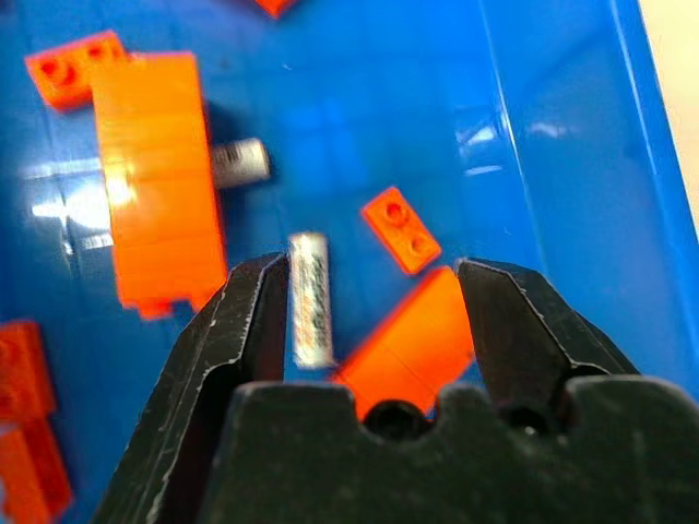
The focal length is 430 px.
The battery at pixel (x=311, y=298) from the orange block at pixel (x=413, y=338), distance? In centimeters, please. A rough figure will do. Best guess: 4 cm.
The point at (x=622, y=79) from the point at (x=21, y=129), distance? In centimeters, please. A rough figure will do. Best guess: 19 cm.
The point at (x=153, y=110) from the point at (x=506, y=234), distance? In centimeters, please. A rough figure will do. Best guess: 14 cm.
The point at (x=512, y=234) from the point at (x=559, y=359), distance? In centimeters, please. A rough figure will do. Best guess: 12 cm.
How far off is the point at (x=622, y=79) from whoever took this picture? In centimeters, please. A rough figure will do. I'd estimate 13 cm.
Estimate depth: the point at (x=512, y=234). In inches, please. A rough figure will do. 7 in, roughly.
